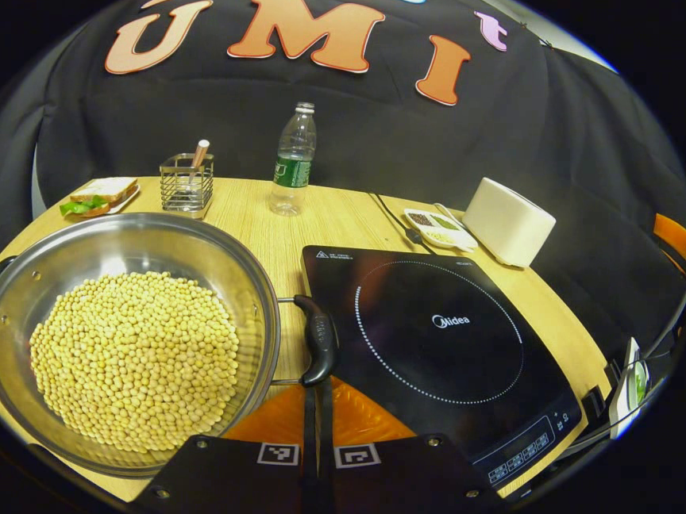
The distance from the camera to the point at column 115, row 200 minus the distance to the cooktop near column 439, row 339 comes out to 9 centimetres.
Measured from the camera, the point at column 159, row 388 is 13 centimetres away.
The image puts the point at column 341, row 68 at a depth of 49 centimetres.
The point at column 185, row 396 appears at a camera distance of 13 centimetres.
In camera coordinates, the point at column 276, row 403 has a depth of 10 centimetres.
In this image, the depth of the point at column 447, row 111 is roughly 59 centimetres.
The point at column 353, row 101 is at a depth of 56 centimetres.
